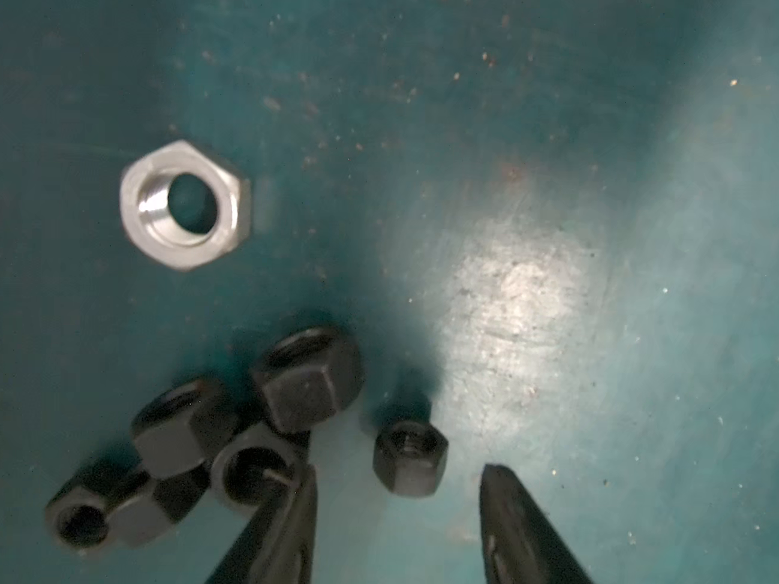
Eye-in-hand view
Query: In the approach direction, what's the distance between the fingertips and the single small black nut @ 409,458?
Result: ~0.6 cm
